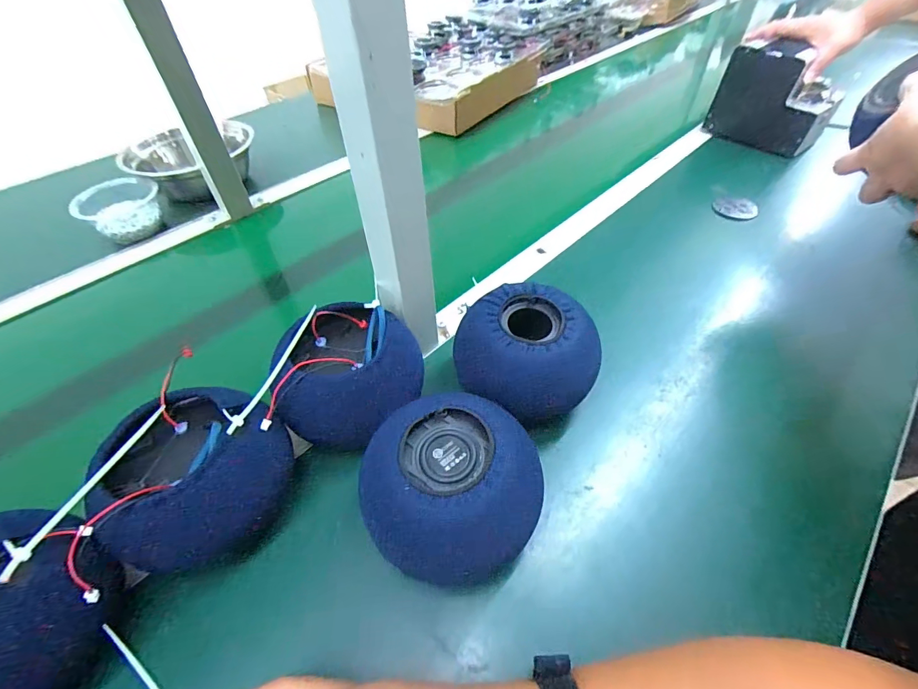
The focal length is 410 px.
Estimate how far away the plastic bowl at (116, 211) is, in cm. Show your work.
Edge pixels: (68, 211), (163, 211)
True size ≈ 14.6 cm
Apparent size = 163 - 68 = 95 px
Depth = focal length * true size / apparent size = 410 * 14.6 / 95 = 63.0 cm
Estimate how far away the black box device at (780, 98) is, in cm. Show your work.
Edge pixels: (803, 41), (756, 149)
True size ≈ 22.4 cm
Apparent size = sqrt((803 - 756)^2 + (149 - 41)^2) = 118 px
Depth = focal length * true size / apparent size = 410 * 22.4 / 118 = 77.8 cm
